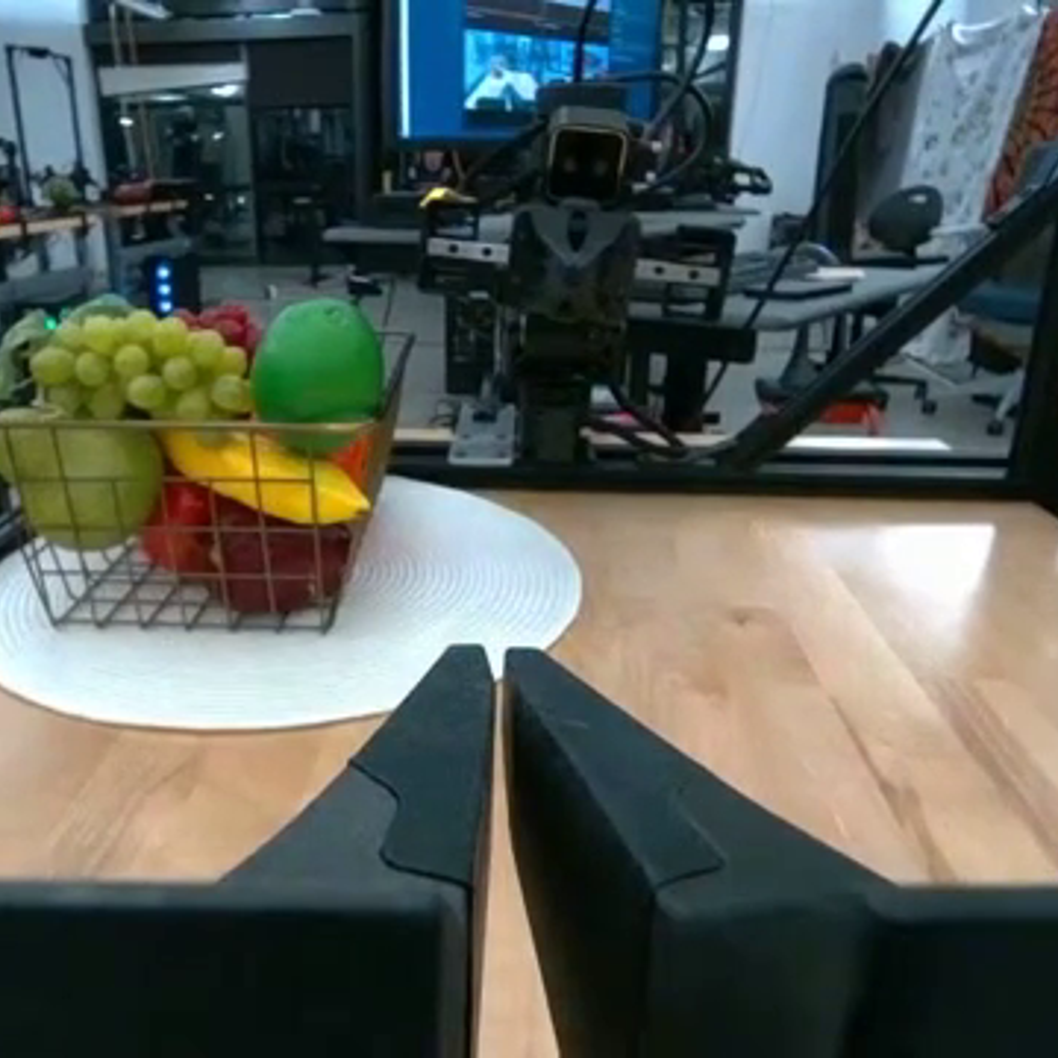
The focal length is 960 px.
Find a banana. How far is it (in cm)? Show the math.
Pixel: (301, 489)
Edge pixels: (163, 433), (359, 513)
Size in the image = √((359 − 163)² + (513 − 433)²) = 212 px
Real size ≈ 11.4 cm
Depth = focal length × real size / size in the image = 960 × 11.4 / 212 = 51.6 cm
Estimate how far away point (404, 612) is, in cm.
54.3
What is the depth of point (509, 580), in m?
0.580
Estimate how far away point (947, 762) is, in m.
0.401
